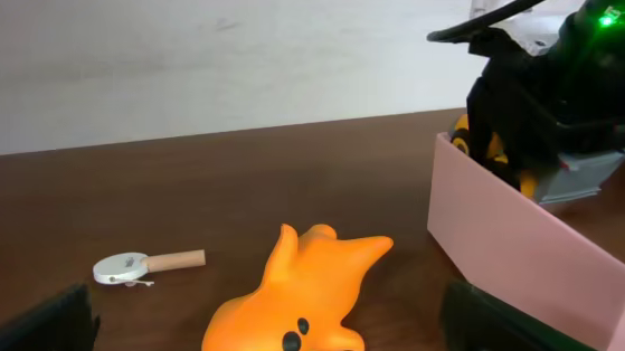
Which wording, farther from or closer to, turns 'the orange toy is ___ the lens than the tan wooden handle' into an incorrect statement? farther from
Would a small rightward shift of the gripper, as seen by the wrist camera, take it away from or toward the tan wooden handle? away from
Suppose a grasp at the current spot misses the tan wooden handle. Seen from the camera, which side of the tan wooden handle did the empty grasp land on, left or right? right
